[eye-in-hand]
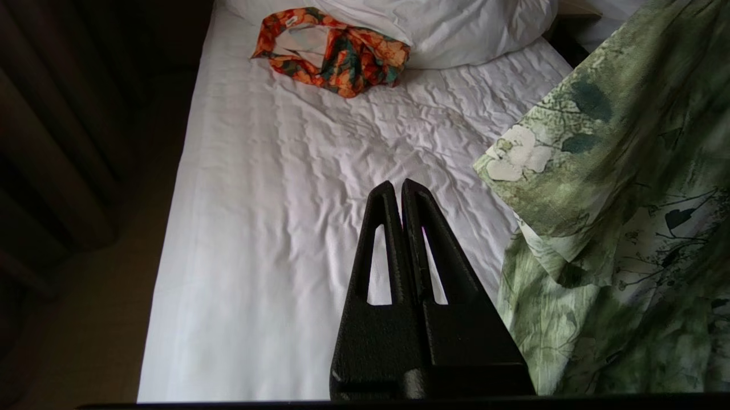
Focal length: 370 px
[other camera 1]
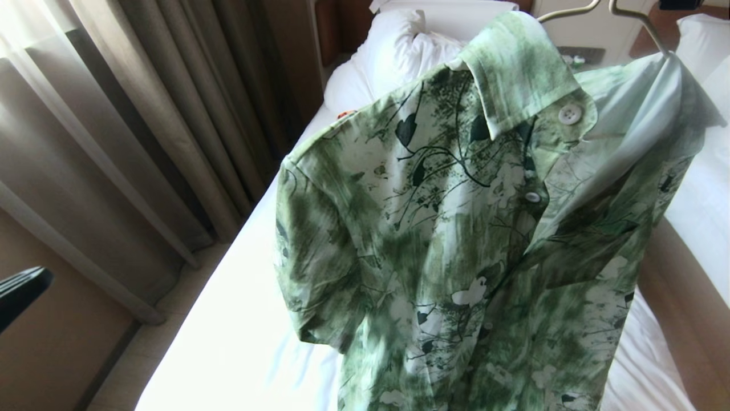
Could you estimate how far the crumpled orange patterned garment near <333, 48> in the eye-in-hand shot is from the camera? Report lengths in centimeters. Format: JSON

{"answer_cm": 97.9}

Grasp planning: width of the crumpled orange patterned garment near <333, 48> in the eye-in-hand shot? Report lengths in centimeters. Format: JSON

{"answer_cm": 18.9}

